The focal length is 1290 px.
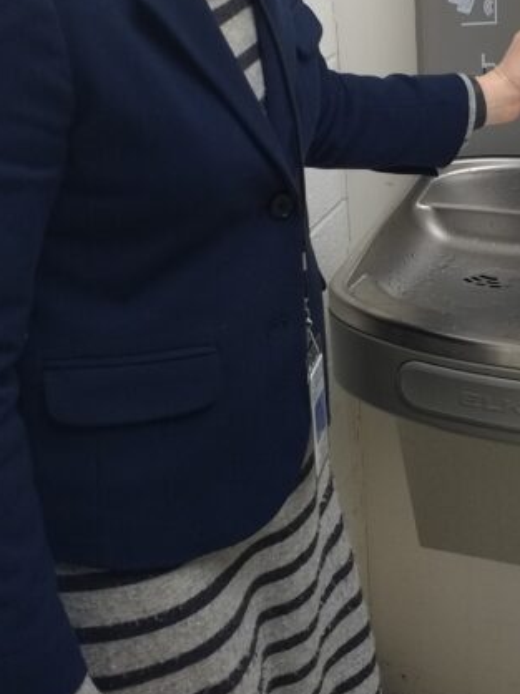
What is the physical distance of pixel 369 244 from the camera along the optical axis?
141 cm

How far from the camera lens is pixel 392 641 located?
1.99 metres

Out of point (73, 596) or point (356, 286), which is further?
point (356, 286)

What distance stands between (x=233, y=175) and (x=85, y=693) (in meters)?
0.38

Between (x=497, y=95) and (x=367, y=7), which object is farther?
(x=367, y=7)

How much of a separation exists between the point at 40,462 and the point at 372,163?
19.7 inches

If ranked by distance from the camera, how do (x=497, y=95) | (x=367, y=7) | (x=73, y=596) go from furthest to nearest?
(x=367, y=7) > (x=497, y=95) > (x=73, y=596)

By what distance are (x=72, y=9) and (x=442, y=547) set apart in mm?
948

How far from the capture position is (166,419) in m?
0.98

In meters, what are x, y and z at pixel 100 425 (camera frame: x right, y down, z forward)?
(-0.11, 0.05, 0.95)

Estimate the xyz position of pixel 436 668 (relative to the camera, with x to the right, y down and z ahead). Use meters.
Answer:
(0.26, 0.47, 1.97)

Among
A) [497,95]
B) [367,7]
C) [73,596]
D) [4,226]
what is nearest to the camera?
[4,226]

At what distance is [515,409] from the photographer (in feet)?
3.96

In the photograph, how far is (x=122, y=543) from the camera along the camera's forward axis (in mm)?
993

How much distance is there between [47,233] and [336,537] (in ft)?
1.67

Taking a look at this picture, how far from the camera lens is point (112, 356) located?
0.95 metres

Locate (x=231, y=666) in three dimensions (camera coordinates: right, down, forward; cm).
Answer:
(-2, 25, 108)

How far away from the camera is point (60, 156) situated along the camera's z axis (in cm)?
86

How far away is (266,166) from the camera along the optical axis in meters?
0.96

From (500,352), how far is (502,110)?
0.29 m

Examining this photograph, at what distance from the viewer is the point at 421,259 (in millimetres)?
1452

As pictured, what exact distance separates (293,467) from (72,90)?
39 cm

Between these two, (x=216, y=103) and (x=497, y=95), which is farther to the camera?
(x=497, y=95)
